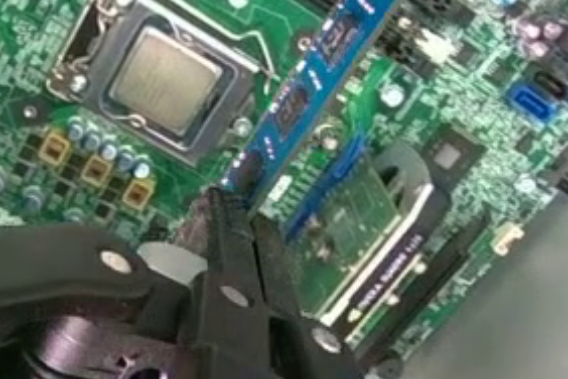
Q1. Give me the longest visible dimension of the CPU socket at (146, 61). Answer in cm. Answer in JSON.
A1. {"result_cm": 6.9}

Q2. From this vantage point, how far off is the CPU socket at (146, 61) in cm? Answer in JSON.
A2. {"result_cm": 29.1}

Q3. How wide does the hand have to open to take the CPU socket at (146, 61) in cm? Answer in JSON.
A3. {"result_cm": 4.9}

